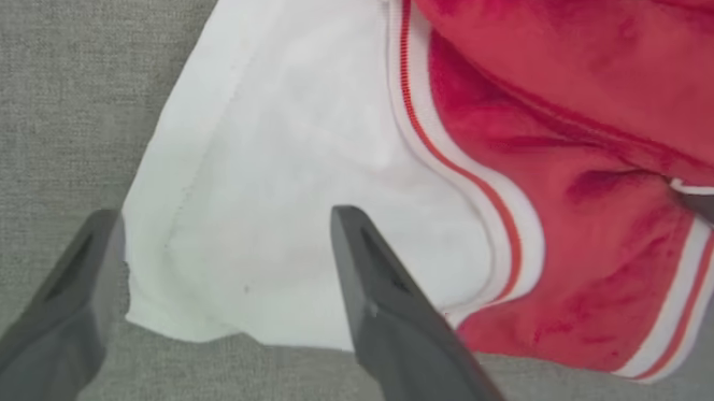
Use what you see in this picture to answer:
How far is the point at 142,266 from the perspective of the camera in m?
0.150

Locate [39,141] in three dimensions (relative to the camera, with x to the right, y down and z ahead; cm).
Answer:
(-9.5, -1.7, 14.4)

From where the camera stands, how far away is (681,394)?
0.241 metres

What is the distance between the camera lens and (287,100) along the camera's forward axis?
0.156 metres

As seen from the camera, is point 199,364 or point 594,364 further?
point 594,364

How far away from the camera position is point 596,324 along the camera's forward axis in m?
0.193

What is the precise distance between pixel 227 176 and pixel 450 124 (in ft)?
0.237

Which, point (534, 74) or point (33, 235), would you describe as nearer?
point (33, 235)

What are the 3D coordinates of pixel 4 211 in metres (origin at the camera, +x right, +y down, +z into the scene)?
(-0.103, 0.005, 0.141)

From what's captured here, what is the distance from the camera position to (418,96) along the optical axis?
0.170 metres

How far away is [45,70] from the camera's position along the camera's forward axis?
0.145m

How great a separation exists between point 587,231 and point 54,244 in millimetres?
162

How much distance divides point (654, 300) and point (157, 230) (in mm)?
158

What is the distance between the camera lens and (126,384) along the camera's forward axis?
0.517 ft

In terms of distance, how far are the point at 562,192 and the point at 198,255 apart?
0.112 m

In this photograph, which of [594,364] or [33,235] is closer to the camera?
[33,235]

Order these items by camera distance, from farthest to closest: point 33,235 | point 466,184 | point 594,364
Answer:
1. point 594,364
2. point 466,184
3. point 33,235

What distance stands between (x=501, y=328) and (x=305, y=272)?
0.243 ft

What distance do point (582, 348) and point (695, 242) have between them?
0.053 meters

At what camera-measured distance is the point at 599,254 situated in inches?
7.25

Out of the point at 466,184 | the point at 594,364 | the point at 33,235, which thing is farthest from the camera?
the point at 594,364

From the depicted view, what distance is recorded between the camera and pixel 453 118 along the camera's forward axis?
176 mm

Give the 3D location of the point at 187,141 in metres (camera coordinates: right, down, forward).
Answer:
(-0.049, -0.017, 0.150)
